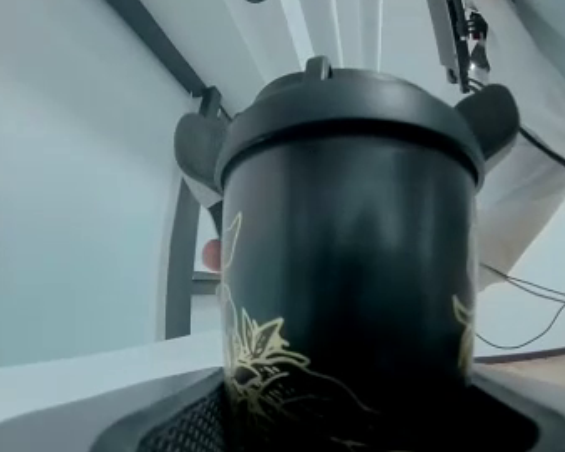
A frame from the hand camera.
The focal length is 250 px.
How far is the surface at 199,272 from me, looking through this camera? Use a full sentence.
In camera coordinates, the surface at 199,272 has a depth of 117.7cm.
How far is the surface at 154,158 from me, looking through this camera? Use a full sentence.
In camera coordinates, the surface at 154,158 has a depth of 99.0cm.
How far is the surface at 174,54 from me, looking through this camera? Use a full sentence.
In camera coordinates, the surface at 174,54 has a depth of 96.3cm.
How far is the surface at 204,92 from me, looking through this camera? Use a full sentence.
In camera coordinates, the surface at 204,92 has a depth of 116.9cm.
